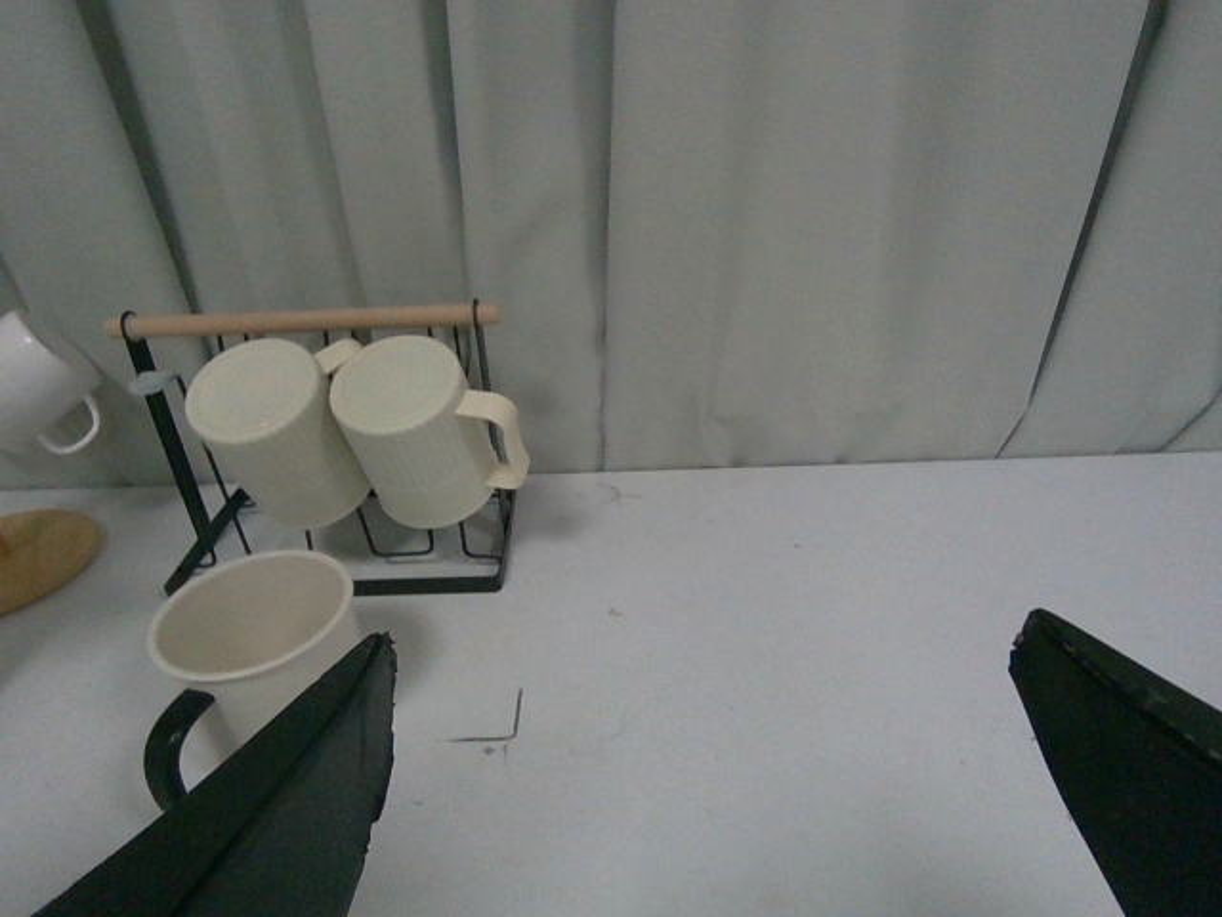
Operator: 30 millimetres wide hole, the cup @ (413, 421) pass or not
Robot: No.
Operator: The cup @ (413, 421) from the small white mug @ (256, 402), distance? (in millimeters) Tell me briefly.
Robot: I'd say 89 millimetres.
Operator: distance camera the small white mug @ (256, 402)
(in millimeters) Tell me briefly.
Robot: The camera is 415 millimetres from the small white mug @ (256, 402).
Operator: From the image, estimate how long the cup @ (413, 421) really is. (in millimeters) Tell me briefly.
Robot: It's 116 millimetres long.
